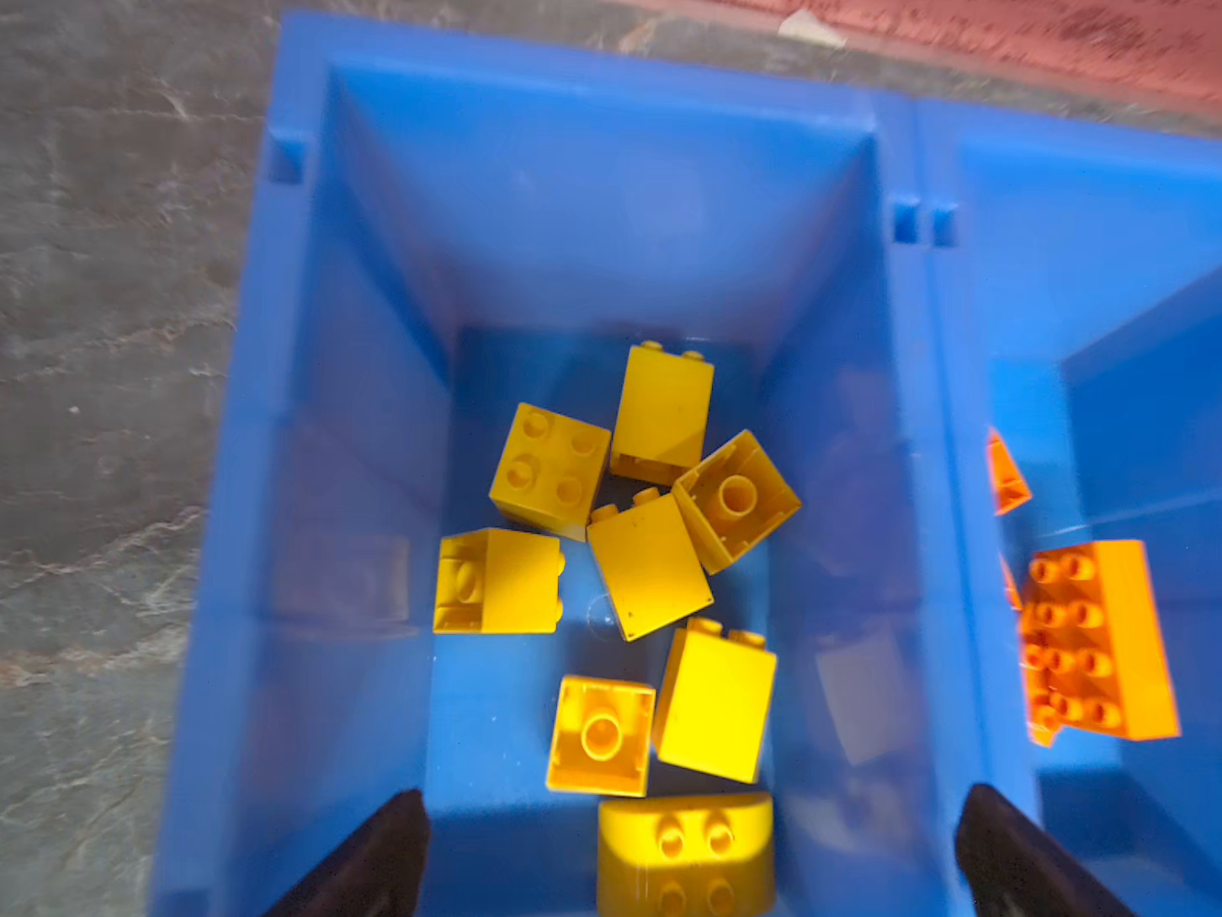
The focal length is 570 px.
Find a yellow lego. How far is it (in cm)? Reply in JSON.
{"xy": [684, 852], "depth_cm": 18.6}
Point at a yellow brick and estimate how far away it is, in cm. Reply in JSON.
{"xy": [718, 670], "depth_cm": 18.9}
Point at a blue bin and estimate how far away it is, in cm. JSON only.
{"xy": [1217, 326], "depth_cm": 20.5}
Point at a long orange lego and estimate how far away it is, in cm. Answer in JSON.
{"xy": [1099, 687], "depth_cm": 20.2}
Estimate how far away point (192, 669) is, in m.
0.099
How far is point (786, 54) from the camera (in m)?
0.289
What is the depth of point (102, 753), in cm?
18.6
